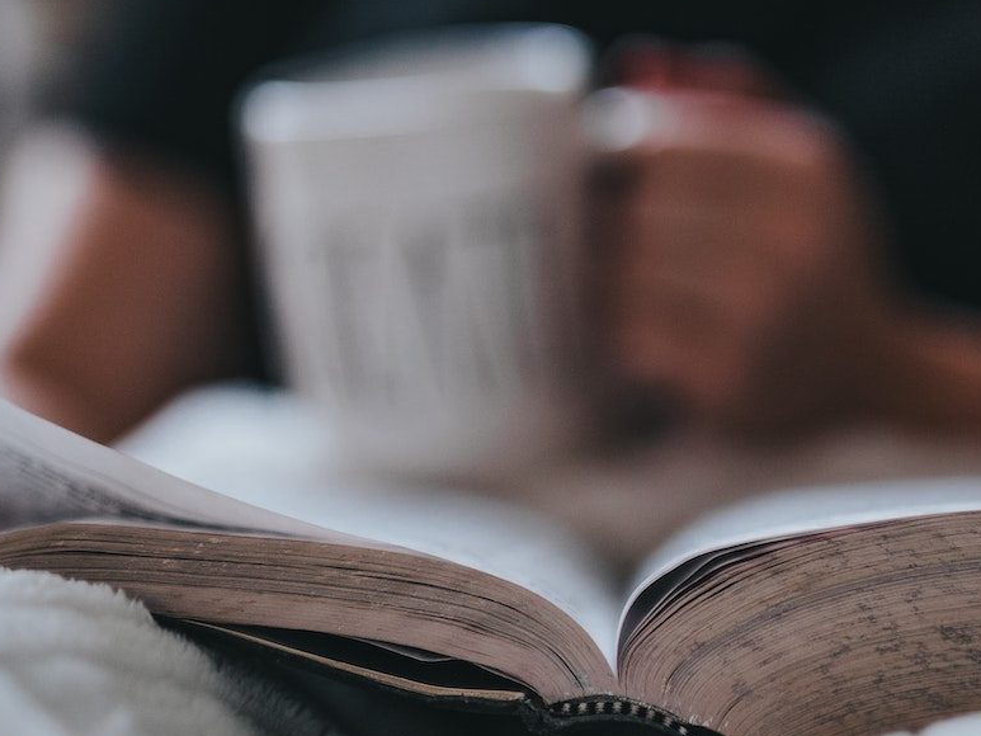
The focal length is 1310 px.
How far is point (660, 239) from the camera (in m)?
0.394
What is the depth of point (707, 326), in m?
0.410
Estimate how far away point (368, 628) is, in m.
0.187
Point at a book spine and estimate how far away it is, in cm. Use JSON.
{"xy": [663, 723], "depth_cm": 18.6}
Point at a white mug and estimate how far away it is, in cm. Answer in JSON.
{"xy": [429, 245], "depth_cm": 32.5}
